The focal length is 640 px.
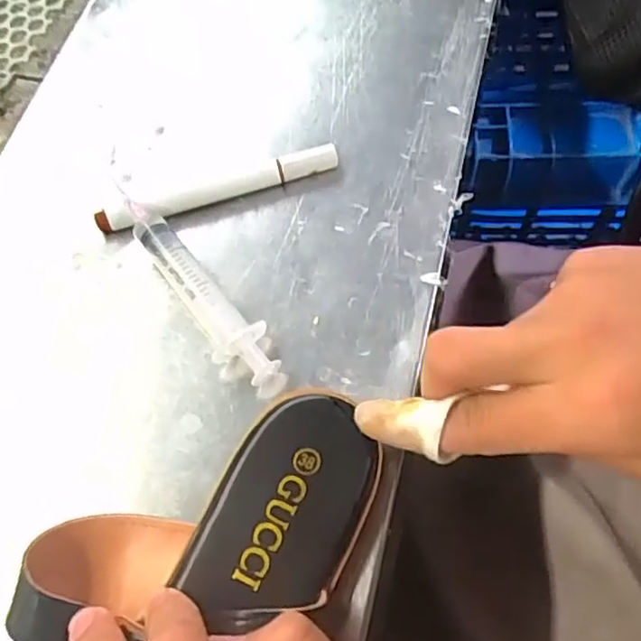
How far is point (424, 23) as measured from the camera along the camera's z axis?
377mm

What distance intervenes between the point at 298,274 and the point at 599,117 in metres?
0.299

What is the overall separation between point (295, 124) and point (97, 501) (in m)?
0.216

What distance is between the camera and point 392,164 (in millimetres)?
334

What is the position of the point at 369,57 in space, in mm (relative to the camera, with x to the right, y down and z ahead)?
(28, -151, 369)

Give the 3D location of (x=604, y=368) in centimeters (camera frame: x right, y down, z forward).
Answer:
(9.0, 1.5, 20.5)

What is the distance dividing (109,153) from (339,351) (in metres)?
0.171

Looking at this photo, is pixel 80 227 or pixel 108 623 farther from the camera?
pixel 80 227

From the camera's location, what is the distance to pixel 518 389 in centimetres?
22.4

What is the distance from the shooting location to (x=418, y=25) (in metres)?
0.377

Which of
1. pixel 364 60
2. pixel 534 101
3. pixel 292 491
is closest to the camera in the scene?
pixel 292 491

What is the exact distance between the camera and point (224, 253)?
0.320 meters

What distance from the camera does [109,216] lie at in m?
0.320

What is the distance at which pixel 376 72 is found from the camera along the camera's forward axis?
365 millimetres

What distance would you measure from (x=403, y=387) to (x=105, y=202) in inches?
6.82

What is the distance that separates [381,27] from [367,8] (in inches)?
0.79

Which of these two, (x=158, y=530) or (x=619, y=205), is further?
(x=619, y=205)

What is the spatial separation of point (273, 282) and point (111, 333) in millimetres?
80

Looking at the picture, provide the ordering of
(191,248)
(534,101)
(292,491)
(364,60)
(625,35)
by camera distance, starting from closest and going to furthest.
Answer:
(292,491) < (191,248) < (364,60) < (625,35) < (534,101)

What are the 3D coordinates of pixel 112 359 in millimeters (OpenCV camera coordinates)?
(-97, 18, 299)

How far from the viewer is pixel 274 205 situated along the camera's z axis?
331 millimetres

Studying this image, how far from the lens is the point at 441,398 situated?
0.775ft

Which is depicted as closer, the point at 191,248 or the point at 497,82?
the point at 191,248
